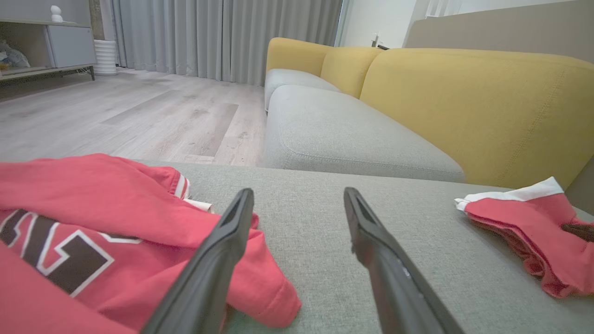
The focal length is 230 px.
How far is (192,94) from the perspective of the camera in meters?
2.230

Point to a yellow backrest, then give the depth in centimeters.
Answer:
[464,102], 73.9 centimeters

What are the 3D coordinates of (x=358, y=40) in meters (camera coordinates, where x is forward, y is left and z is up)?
(2.393, -0.647, 1.462)

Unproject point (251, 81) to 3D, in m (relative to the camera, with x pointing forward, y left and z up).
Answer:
(3.286, 0.668, 1.390)

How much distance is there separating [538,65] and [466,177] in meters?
0.344

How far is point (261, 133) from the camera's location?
5.165ft

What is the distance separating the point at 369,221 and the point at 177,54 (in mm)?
3717

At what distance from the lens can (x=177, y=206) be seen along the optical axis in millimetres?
203

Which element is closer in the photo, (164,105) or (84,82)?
(164,105)

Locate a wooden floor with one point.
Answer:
[139,106]

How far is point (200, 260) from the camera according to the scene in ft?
0.215

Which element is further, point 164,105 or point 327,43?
point 327,43

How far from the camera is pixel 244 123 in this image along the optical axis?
1.711m

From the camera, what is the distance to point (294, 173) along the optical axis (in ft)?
1.185

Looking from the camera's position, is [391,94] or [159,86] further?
[159,86]

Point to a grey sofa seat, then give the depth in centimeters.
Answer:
(348, 139), 61.4 centimeters

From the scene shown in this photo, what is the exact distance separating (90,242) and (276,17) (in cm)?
354.7

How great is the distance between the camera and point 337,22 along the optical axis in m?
3.060

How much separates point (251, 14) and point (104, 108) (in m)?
2.272

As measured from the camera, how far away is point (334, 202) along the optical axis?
0.961ft

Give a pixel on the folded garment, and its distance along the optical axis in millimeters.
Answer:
(524,218), 243 millimeters

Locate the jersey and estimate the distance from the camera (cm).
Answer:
(93, 204), 14.5 cm

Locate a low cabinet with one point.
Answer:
(47, 42)
